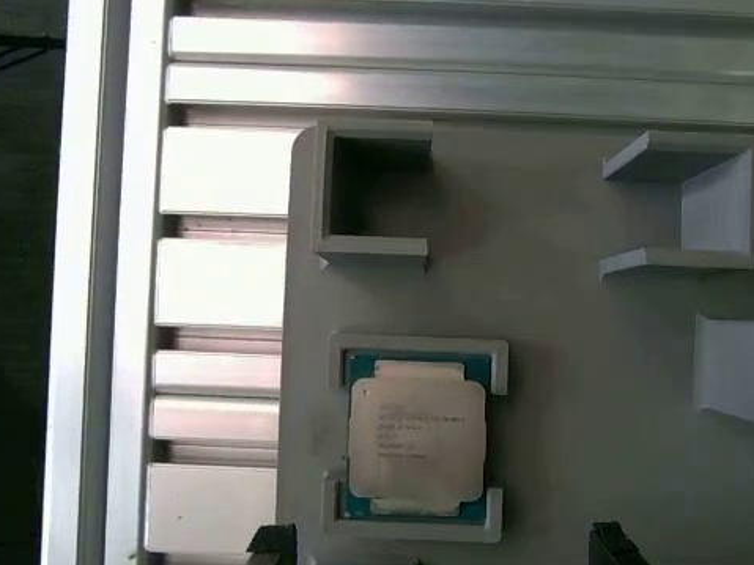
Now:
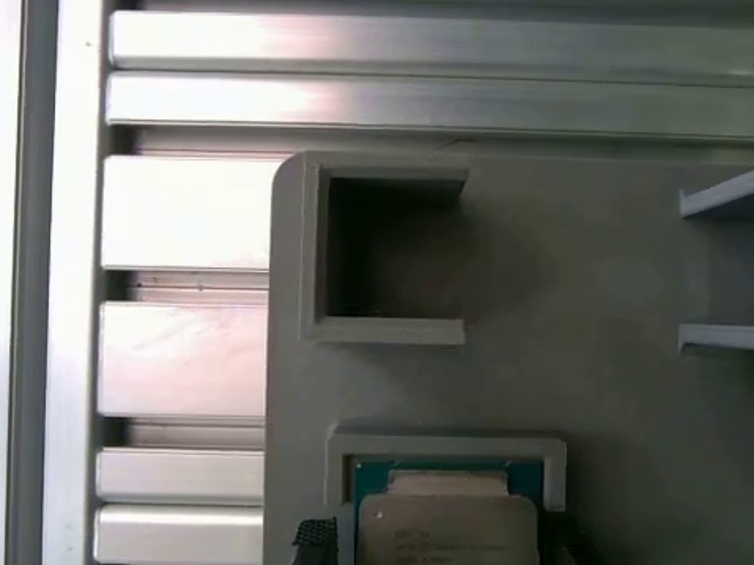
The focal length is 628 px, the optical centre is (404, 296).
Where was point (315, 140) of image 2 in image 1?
[325, 116]
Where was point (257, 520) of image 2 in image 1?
[274, 408]
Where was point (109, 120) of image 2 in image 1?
[167, 100]
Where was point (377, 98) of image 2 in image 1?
[371, 85]
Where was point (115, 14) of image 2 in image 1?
[174, 19]
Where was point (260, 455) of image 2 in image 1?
[278, 356]
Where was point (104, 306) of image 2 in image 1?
[161, 241]
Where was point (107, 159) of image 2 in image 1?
[166, 130]
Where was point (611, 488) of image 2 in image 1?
[546, 384]
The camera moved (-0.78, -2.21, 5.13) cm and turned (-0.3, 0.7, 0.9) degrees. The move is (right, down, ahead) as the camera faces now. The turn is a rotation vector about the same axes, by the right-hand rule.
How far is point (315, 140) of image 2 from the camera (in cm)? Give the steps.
Match in image 1: (325, 116)
Lens distortion: small
Corrected for the turn = (325, 116) rotated by (0.3, -0.7, -0.9) degrees = (314, 113)
Shift in y = 113 - 140 = -27 px
Pixels from centre = 113 - 296 = -183 px
Depth = (focal length · move down - pixels from centre · move ahead) / shift = (628 · (-2.21) - (-183) · 5.13) / (-27) = (-1387.88 - (-938.79)) / (-27) = -449.09 / (-27) = 16.6 cm
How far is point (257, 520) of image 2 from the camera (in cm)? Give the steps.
Match in image 1: (274, 408)
Lens distortion: small
Corrected for the turn = (274, 408) rotated by (0.3, -0.7, -0.9) degrees = (268, 407)
Shift in y = 407 - 520 = -113 px
Pixels from centre = 407 - 296 = 111 px
Depth = (focal length · move down - pixels from centre · move ahead) / shift = (628 · (-2.21) - 111 · 5.13) / (-113) = (-1387.88 - 569.43) / (-113) = -1957.31 / (-113) = 17.3 cm
